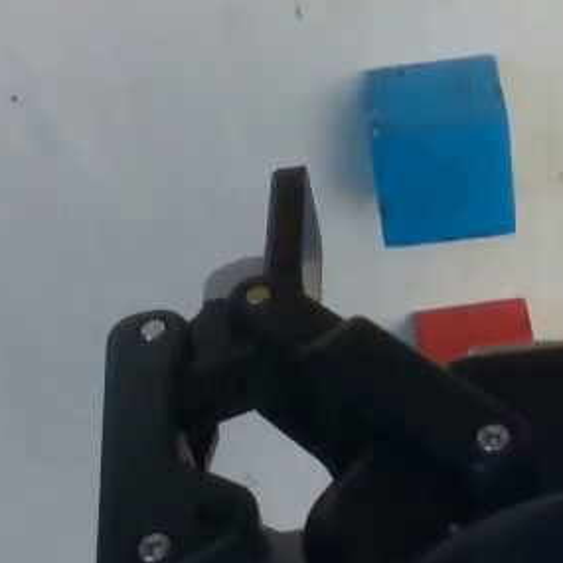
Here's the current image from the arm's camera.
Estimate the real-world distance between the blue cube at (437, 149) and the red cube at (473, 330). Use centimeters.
11.5 cm
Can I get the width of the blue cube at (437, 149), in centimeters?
4.9 cm
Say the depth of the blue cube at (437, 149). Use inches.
16.3 in
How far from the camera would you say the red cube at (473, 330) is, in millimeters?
509 mm
